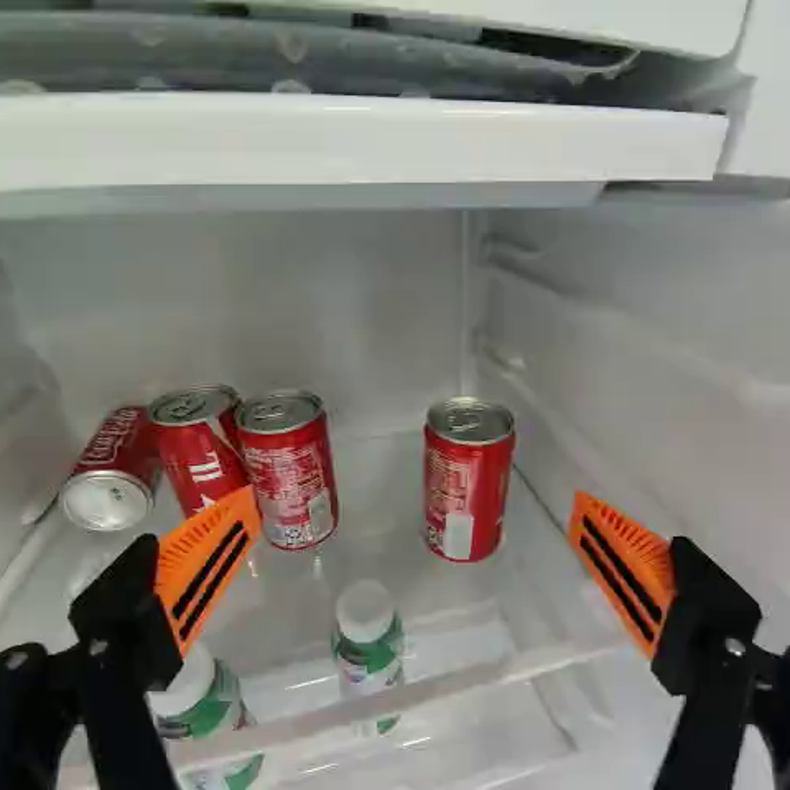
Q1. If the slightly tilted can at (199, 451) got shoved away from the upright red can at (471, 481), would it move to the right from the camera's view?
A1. No.

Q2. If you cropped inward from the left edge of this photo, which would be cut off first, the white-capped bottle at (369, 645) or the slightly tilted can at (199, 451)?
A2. The slightly tilted can.

